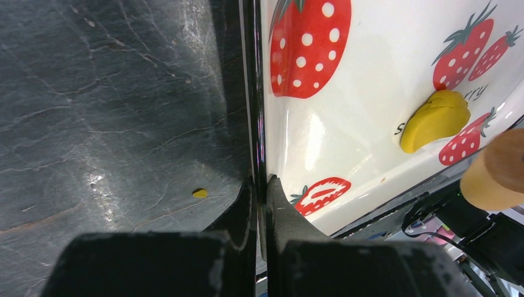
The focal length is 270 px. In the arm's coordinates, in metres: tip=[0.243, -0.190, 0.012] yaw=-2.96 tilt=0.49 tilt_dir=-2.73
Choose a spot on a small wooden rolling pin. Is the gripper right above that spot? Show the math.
Small wooden rolling pin: pixel (492, 182)
Spot straight below the gripper: (257, 174)
Error right in the image ≈ 0.139 m
Error up in the image ≈ -0.018 m
Image right, in the arm's axes = (cos(yaw), sin(yaw)) = (cos(-2.96), sin(-2.96)) = (-0.984, -0.181)
Image up, in the arm's axes = (-sin(yaw), cos(yaw)) = (0.181, -0.984)
Move = error right · image right + error up · image up = 0.139 · (-0.984, -0.181) + (-0.018) · (0.181, -0.984) = (-0.140, -0.007) m
Target = tip + move = (0.243, -0.190) + (-0.140, -0.007) = (0.103, -0.197) m
Length of the move = √((-0.140)² + (-0.007)²) = 0.140 m
Lined up (within 0.02 m)? 0.140 ≥ 0.02, so no
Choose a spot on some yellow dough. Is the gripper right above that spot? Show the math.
Yellow dough: pixel (439, 120)
Spot straight below the gripper: (257, 174)
Error right in the image ≈ 0.148 m
Error up in the image ≈ -0.007 m (measured parallel to the ground, though from here the point appears above the landing spot)
Image right, in the arm's axes = (cos(yaw), sin(yaw)) = (cos(-2.96), sin(-2.96)) = (-0.984, -0.181)
Image up, in the arm's axes = (-sin(yaw), cos(yaw)) = (0.181, -0.984)
Move = error right · image right + error up · image up = 0.148 · (-0.984, -0.181) + (-0.007) · (0.181, -0.984) = (-0.147, -0.020) m
Target = tip + move = (0.243, -0.190) + (-0.147, -0.020) = (0.096, -0.210) m
Length of the move = √((-0.147)² + (-0.020)²) = 0.148 m
Lined up (within 0.02 m)? 0.148 ≥ 0.02, so no
